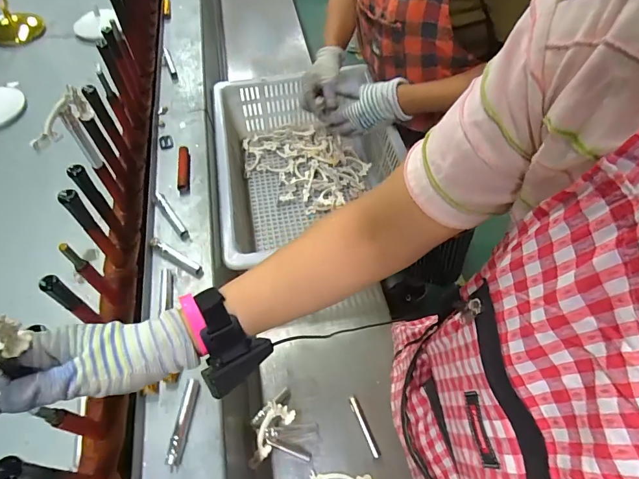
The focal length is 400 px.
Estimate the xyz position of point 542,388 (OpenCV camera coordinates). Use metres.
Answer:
(0.141, 0.095, 0.253)

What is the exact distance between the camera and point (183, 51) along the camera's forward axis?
85.7 centimetres

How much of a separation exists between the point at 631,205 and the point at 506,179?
0.084 metres

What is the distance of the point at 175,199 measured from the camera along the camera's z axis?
0.620 metres

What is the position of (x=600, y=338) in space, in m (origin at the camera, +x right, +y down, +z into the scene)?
(0.153, 0.054, 0.219)

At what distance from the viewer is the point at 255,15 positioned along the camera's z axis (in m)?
1.507

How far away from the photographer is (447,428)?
36.8 centimetres

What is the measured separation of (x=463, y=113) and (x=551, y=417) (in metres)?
0.205

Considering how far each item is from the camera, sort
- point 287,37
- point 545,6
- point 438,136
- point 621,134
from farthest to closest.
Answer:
point 287,37
point 438,136
point 545,6
point 621,134

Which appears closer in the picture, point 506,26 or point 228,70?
point 506,26

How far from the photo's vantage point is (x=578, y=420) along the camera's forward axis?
0.231 meters

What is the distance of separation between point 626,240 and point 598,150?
1.86 inches

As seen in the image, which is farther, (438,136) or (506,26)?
(506,26)

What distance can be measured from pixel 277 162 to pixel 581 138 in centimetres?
74.7

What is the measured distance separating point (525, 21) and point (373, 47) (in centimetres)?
52.0

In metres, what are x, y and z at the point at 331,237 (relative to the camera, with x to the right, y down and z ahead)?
(0.011, -0.002, 0.370)

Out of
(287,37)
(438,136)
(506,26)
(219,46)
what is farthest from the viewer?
(287,37)

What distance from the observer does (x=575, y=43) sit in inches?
8.04

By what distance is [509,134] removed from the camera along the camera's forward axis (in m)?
0.250

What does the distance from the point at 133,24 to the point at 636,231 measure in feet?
2.884

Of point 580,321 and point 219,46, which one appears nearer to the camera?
point 580,321

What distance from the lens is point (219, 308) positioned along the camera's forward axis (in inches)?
13.61

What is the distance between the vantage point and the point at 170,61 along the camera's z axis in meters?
0.820
